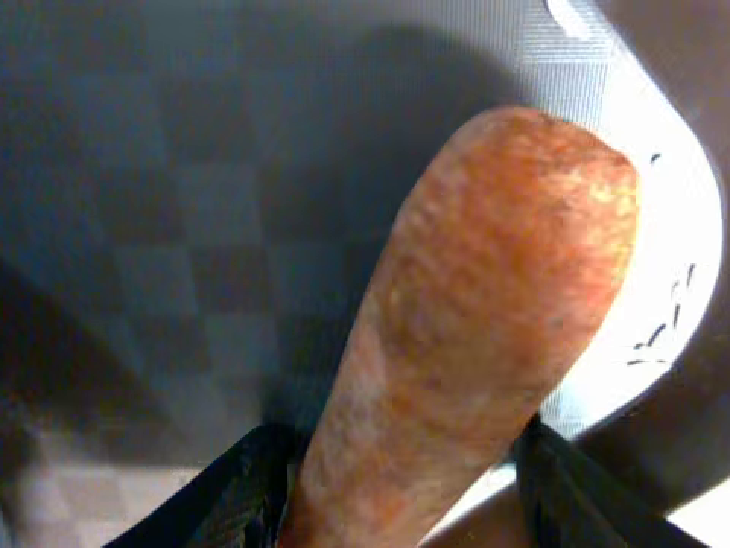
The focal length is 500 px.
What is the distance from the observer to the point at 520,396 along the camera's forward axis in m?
0.065

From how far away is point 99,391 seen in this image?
0.303ft

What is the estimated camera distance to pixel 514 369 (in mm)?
62

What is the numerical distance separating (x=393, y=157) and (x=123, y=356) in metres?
0.058

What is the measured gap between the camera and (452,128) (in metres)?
0.069

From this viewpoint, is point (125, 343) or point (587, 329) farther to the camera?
point (125, 343)

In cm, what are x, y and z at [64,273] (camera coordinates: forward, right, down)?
(8.2, -4.8, 0.0)

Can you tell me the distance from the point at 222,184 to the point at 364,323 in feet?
0.096

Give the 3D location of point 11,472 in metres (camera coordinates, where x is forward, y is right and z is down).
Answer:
(0.102, -0.070, 0.040)

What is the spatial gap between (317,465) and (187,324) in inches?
1.27

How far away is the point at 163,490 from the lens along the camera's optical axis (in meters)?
0.103

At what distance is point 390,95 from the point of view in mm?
68

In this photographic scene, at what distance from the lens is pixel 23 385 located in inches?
3.65

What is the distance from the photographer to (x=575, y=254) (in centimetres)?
5.5

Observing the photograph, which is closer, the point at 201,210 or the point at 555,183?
the point at 555,183

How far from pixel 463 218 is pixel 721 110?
4.0 centimetres

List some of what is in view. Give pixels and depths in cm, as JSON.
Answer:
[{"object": "small orange carrot", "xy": [491, 289], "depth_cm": 5.8}]

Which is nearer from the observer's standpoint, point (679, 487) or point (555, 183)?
point (555, 183)
